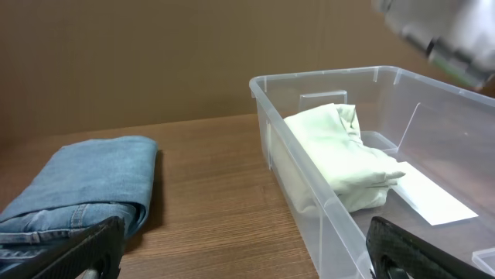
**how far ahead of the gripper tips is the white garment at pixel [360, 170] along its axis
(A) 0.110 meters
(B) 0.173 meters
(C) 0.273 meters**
(B) 0.173 meters

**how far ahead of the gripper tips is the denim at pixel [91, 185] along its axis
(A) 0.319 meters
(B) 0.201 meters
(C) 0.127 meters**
(B) 0.201 meters

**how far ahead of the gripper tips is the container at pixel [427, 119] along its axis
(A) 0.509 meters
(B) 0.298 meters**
(B) 0.298 meters

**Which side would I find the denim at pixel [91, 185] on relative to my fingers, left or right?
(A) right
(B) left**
(B) left

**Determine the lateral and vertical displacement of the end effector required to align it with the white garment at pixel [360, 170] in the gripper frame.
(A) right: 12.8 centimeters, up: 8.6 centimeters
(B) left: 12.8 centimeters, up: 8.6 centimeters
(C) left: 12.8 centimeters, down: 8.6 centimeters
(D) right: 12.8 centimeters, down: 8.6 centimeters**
(D) right: 12.8 centimeters, down: 8.6 centimeters

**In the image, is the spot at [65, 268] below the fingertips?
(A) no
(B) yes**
(B) yes

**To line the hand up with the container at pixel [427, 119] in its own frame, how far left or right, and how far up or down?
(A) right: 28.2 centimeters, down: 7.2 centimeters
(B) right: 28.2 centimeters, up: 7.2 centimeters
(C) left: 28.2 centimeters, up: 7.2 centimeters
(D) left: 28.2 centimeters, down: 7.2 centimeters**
(A) right: 28.2 centimeters, down: 7.2 centimeters

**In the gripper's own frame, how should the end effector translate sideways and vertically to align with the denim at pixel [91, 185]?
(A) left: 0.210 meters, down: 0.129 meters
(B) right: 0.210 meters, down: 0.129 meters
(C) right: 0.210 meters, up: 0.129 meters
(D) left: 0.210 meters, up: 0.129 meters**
(A) left: 0.210 meters, down: 0.129 meters

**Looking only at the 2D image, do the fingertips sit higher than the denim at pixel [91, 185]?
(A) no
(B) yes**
(A) no

